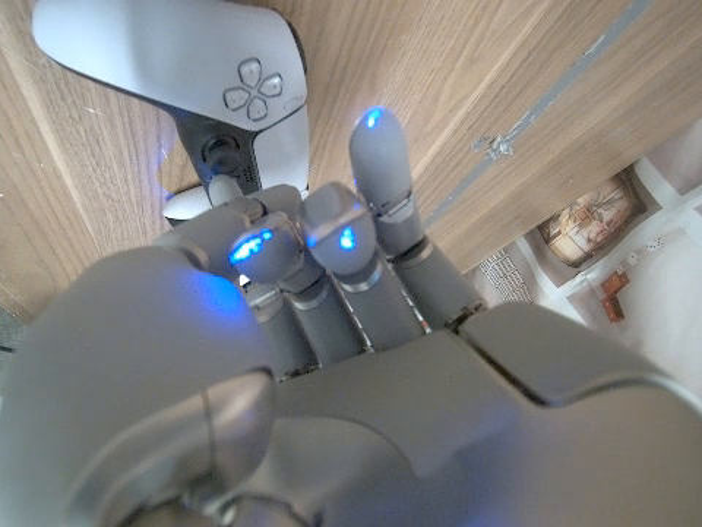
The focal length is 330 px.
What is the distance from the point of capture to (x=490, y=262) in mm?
690

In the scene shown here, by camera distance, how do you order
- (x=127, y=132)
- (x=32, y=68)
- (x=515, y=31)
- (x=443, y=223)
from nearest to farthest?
(x=32, y=68)
(x=127, y=132)
(x=515, y=31)
(x=443, y=223)

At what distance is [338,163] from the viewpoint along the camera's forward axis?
27.6 cm

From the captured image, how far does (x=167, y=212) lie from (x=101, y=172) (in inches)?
1.96

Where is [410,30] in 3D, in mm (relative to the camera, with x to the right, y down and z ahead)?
(32, -124, 198)

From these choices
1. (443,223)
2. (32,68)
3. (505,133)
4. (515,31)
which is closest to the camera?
(32,68)

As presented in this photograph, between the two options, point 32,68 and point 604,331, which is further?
point 604,331

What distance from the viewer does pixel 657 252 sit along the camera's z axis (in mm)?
470

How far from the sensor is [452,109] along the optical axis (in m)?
0.268

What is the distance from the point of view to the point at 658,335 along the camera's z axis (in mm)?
474

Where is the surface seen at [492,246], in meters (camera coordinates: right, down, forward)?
(0.242, -0.026, 0.613)

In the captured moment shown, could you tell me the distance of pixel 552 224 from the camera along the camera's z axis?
581 millimetres

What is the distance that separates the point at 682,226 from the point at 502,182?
0.228 meters

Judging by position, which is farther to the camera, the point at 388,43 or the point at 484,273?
the point at 484,273

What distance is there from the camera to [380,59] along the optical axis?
0.206 metres

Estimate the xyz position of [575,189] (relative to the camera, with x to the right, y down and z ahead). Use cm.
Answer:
(30.6, -9.3, 50.1)

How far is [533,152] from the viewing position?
1.216ft

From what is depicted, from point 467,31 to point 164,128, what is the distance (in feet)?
0.635

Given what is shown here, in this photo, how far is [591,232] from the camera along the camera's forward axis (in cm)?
53.3

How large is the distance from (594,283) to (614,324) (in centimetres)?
5.8

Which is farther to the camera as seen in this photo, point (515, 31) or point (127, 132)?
point (515, 31)

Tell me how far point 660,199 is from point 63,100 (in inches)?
24.18

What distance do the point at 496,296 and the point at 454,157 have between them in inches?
17.11
